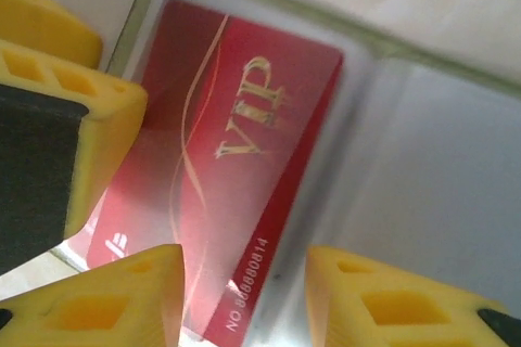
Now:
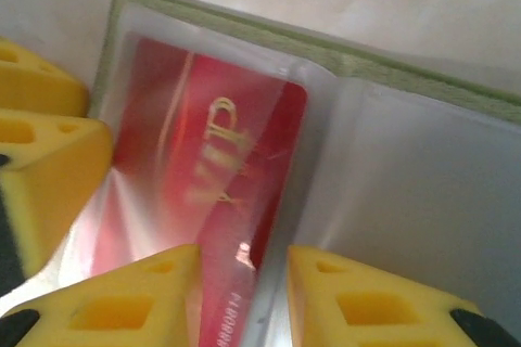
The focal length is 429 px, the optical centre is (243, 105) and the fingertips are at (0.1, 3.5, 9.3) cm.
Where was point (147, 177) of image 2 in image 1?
[172, 132]
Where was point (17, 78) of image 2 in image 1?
[39, 16]
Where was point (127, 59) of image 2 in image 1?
[159, 19]
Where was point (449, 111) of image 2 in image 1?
[479, 93]
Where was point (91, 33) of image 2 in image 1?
out of view
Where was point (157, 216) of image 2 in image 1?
[179, 168]
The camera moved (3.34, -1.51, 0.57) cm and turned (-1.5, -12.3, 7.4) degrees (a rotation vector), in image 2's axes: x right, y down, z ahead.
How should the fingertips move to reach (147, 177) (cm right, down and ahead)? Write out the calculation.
Same point in image 1: (172, 132)
Lens distortion: small
Corrected for the turn = (172, 132) rotated by (1.5, 12.3, -7.4) degrees = (268, 123)
Disparity in x = 268 - 147 = 121 px
Pixels from centre = 268 - 243 = 25 px
Depth = (focal length * move right - pixels from centre * move ahead) / disparity = (429 * 3.34 - 25 * 0.57) / 121 = (1432.86 - 14.25) / 121 = 1418.61 / 121 = 11.7 cm
Right of the camera = (x - centre x) * depth / focal length = (147 - 243) * 11.7 / 429 = -2.6 cm
Down from the camera = (y - centre y) * depth / focal length = (177 - 105) * 11.7 / 429 = 2.0 cm
From the fingertips = (right, down, depth) - fingertips = (-2.6, 2.0, 11.7) - (0.1, 3.5, 9.3) = (-2.7, -1.5, 2.4) cm
Would the fingertips close on that exact spot? no
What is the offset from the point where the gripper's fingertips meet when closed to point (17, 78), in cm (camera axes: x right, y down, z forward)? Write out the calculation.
Same point in image 1: (39, 16)
Lens distortion: small
Corrected for the turn = (39, 16) rotated by (1.5, 12.3, -7.4) degrees = (133, 31)
Disparity in x = 133 - 17 = 116 px
Pixels from centre = 133 - 243 = -110 px
Depth = (focal length * move right - pixels from centre * move ahead) / disparity = (429 * 3.34 - (-110) * 0.57) / 116 = (1432.86 - (-62.7)) / 116 = 1495.56 / 116 = 12.9 cm
Right of the camera = (x - centre x) * depth / focal length = (17 - 243) * 12.9 / 429 = -6.8 cm
Down from the camera = (y - centre y) * depth / focal length = (78 - 105) * 12.9 / 429 = -0.8 cm
From the fingertips = (right, down, depth) - fingertips = (-6.8, -0.8, 12.9) - (0.1, 3.5, 9.3) = (-6.9, -4.3, 3.6) cm
Would the fingertips close on that exact spot? no
